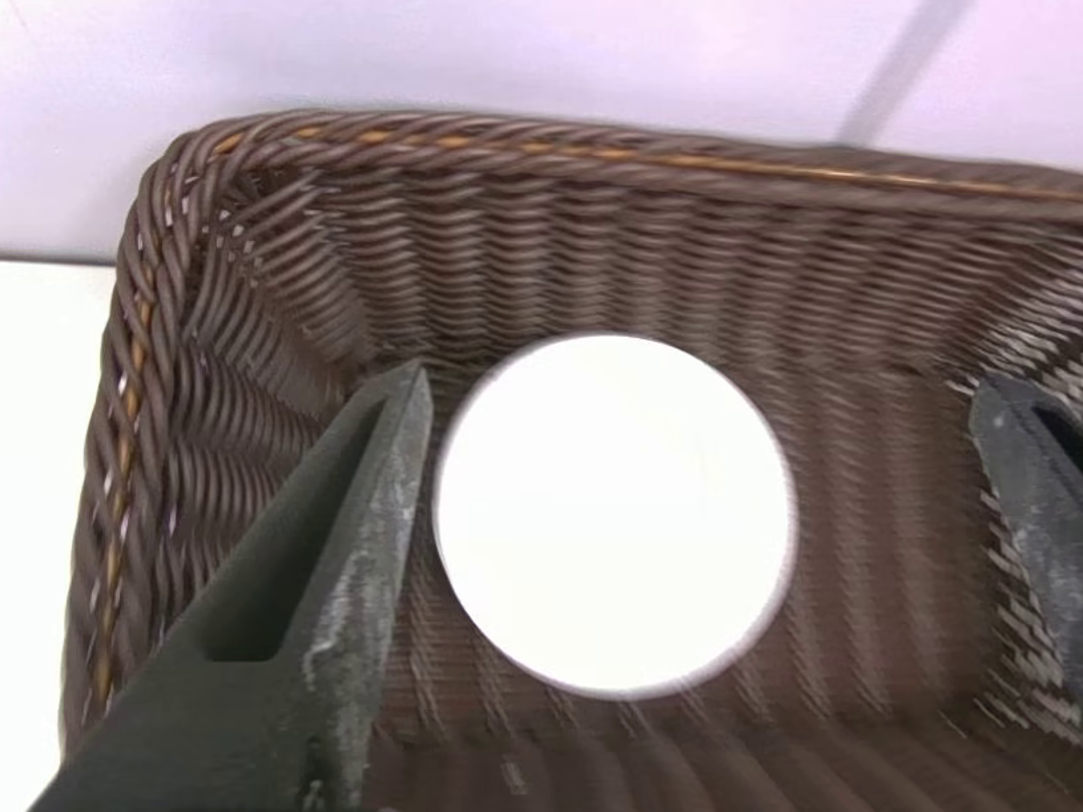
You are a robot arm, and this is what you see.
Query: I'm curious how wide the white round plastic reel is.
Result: approx. 110 millimeters
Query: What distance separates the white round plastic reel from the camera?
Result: approx. 274 millimeters
